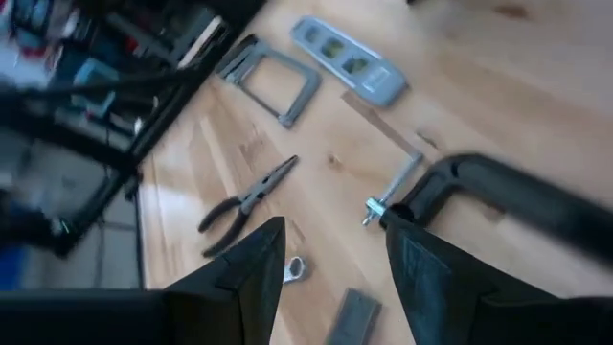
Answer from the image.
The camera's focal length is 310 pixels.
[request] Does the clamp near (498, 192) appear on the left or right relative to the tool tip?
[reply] Right
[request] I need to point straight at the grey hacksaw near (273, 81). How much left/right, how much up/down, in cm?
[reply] Left: 6 cm; up: 2 cm
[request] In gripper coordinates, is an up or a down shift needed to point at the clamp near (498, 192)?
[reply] Down
